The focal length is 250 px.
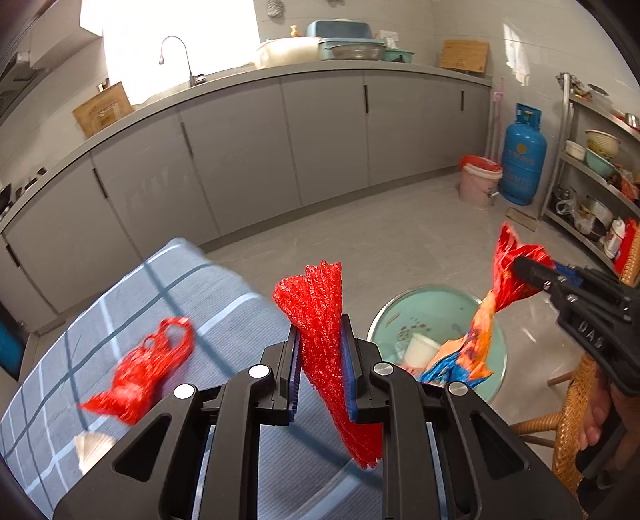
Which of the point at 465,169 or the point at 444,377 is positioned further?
the point at 465,169

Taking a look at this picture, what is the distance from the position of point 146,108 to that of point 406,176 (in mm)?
1410

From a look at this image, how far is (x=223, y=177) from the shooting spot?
0.960 metres

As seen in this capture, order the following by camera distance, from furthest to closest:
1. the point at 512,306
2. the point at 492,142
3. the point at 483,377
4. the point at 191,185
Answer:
the point at 492,142 → the point at 191,185 → the point at 512,306 → the point at 483,377

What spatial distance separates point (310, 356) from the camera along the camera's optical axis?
0.323 ft

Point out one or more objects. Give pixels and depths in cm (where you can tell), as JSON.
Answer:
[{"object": "white cup", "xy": [420, 348], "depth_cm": 37.0}, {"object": "basin", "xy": [436, 304], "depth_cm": 38.3}, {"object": "blue checked cloth", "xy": [224, 304], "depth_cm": 26.9}, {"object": "metal shelf rack", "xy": [581, 167]}, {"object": "blue gas cylinder", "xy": [522, 155]}, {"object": "wicker chair", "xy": [576, 420]}]

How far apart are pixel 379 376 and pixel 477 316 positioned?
0.122 m

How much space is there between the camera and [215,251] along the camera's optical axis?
1.173 metres

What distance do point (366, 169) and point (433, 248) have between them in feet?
1.796

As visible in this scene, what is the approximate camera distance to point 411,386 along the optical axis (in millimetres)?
64

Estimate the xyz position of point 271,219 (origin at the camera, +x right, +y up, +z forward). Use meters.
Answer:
(-0.225, 0.214, 1.194)

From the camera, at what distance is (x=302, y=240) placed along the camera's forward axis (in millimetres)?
1153

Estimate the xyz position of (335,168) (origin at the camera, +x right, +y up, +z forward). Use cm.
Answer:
(9.2, 46.6, 116.2)

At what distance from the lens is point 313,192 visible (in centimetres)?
120.2

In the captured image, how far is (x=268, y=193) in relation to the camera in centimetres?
110.2

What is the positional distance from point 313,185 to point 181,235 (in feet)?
2.223

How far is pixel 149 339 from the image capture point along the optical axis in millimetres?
223

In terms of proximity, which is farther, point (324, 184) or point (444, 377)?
point (324, 184)
